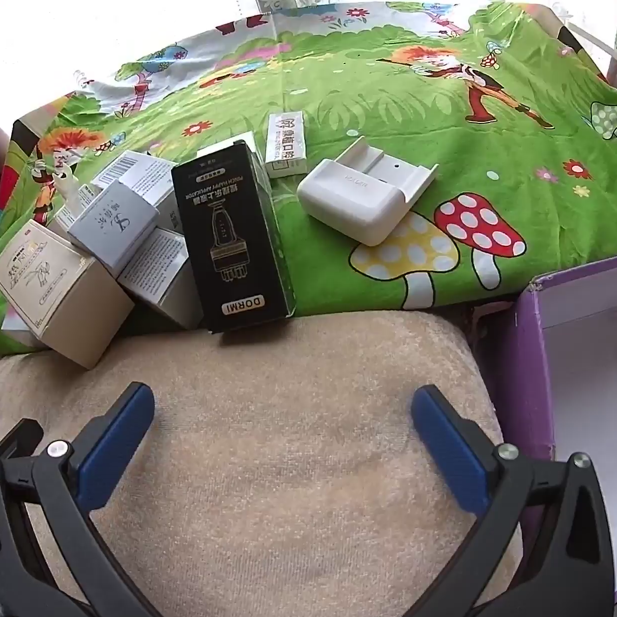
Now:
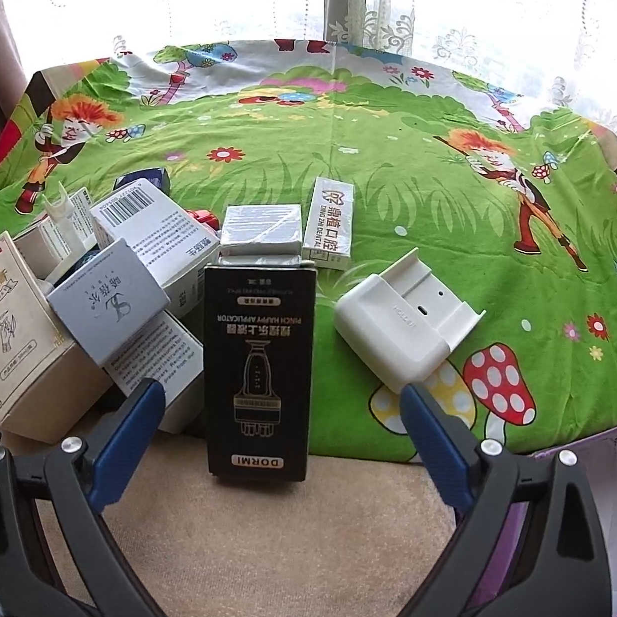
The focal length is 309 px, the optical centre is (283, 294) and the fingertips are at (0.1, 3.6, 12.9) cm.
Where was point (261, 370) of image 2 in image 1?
[224, 222]
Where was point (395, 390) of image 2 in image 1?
[368, 242]
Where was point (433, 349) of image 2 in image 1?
[387, 195]
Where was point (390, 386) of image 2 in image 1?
[361, 239]
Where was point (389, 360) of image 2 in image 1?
[349, 214]
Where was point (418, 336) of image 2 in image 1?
[372, 190]
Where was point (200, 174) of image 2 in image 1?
[178, 148]
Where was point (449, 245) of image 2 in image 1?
[400, 132]
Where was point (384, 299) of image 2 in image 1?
[336, 173]
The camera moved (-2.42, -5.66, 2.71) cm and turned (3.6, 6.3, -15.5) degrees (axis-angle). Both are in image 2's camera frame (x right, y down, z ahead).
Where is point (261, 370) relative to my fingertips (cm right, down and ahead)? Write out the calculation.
In image 1: (224, 222)
Lens distortion: small
With the camera's turn undone = (224, 222) rotated by (-3.6, -6.3, 15.5) degrees = (209, 223)
Parallax in y = 223 - 370 = -147 px
Pixels from centre = 223 - 294 = -71 px
Depth = (focal length · move down - pixels from centre · move ahead) / parallax = (309 · (-5.66) - (-71) · 2.71) / (-147) = (-1748.94 - (-192.41)) / (-147) = -1556.53 / (-147) = 10.6 cm
Right of the camera = (x - centre x) · depth / focal length = (261 - 283) · 10.6 / 309 = -0.8 cm
Down from the camera = (y - centre y) · depth / focal length = (370 - 294) · 10.6 / 309 = 2.6 cm
From the fingertips = (right, down, depth) - fingertips = (-0.8, 2.6, 10.6) - (0.1, 3.6, 12.9) = (-0.9, -1.0, -2.3) cm
Is that point where the fingertips would close? maybe
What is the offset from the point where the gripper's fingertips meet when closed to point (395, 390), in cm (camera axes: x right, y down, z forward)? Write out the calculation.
In image 1: (368, 242)
Lens distortion: too large to triangulate
Depth by eye ≈ 14.5 cm
Right of the camera ≈ 5.8 cm
Down from the camera ≈ 5.0 cm
From the fingertips = (right, down, depth) - fingertips = (5.8, 5.0, 14.5) - (0.1, 3.6, 12.9) = (5.7, 1.4, 1.6) cm
Is that point where the fingertips would close? no
